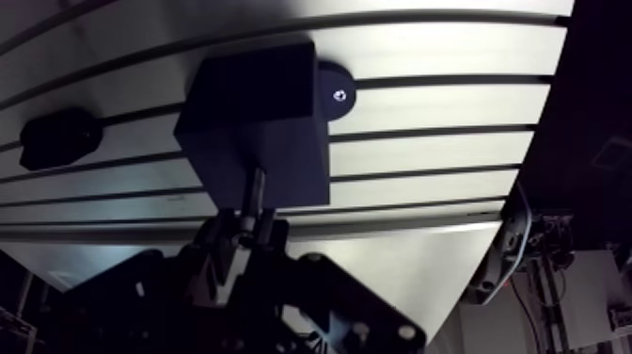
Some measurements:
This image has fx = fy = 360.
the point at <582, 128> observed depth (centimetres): 146.2
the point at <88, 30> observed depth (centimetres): 19.3
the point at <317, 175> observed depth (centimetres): 20.1
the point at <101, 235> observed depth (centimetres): 41.6
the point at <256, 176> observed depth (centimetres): 19.0
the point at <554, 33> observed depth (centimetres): 18.5
